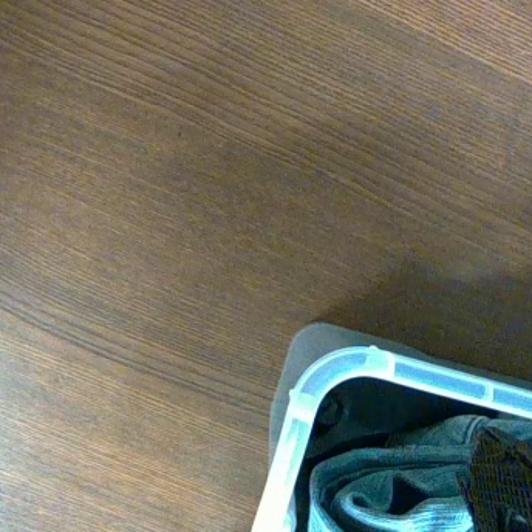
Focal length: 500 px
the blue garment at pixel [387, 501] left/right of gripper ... right
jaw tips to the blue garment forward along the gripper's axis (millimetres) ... 77
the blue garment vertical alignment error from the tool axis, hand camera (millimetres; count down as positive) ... +104
